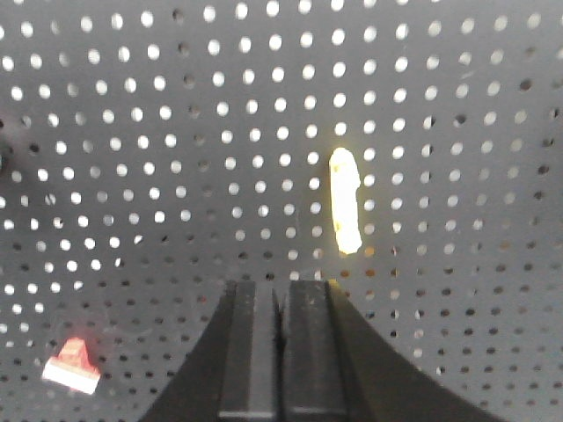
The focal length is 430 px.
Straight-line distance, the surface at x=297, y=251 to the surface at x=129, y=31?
roughly 15.6 cm
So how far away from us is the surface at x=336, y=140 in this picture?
roughly 24.5 cm
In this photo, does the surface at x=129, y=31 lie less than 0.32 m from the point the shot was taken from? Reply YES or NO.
YES
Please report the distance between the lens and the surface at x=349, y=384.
roughly 7.5 cm
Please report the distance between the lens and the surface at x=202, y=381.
roughly 7.4 cm
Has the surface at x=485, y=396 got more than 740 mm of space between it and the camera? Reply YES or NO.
NO
